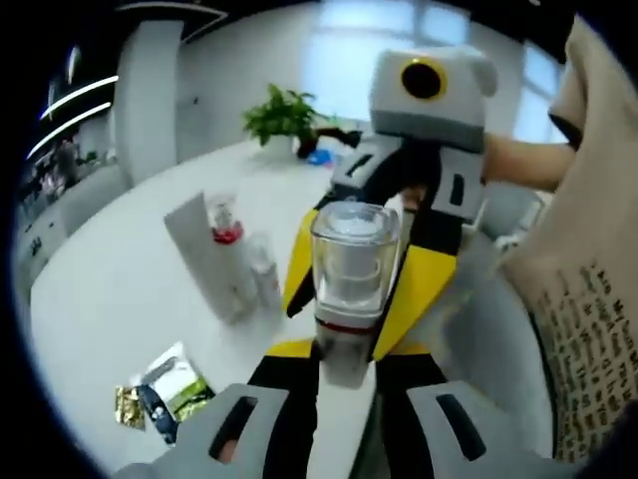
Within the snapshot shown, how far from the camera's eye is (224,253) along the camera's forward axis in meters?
0.224

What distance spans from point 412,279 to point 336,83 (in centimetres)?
230.9

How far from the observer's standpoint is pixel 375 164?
0.115m

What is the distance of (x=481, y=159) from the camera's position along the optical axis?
0.099 m

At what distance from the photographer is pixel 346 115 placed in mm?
1874

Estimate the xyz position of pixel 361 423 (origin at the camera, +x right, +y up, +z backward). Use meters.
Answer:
(0.025, -0.202, -0.177)

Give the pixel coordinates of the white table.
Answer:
(109, 300)

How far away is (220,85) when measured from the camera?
1.782 meters

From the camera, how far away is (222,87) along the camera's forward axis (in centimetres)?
179.8

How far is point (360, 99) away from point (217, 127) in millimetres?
1855

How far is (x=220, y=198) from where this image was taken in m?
0.217

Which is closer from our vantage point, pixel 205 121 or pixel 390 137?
pixel 390 137

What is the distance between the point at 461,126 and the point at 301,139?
928mm

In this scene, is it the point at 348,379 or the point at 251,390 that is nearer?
the point at 251,390

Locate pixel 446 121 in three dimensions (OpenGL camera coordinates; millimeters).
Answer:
(62, 72, -96)

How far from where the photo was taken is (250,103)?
1.918m

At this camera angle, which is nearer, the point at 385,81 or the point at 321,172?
the point at 385,81

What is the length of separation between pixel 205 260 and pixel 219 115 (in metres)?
2.862
